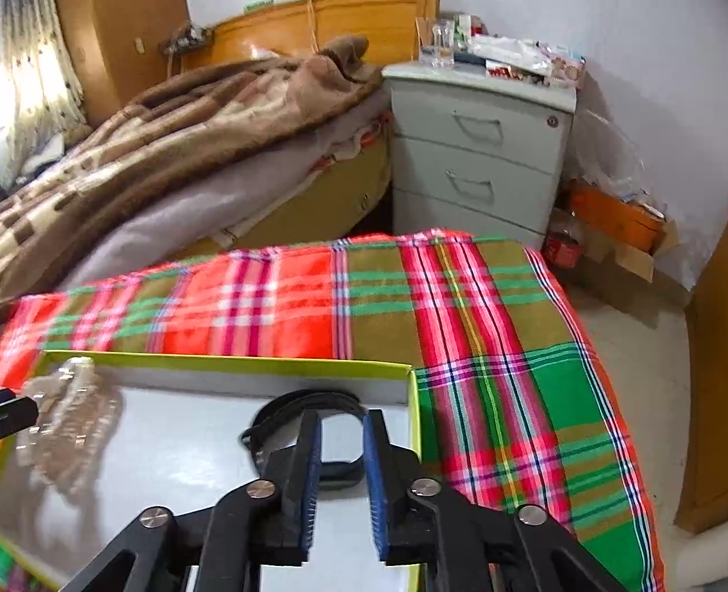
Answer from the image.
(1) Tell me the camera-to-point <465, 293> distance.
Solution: about 9.6 in
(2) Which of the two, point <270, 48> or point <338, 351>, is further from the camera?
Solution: point <270, 48>
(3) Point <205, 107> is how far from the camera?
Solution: about 32.2 in
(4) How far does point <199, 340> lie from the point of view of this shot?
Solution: about 8.5 in
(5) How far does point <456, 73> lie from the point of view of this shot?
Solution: about 23.4 in
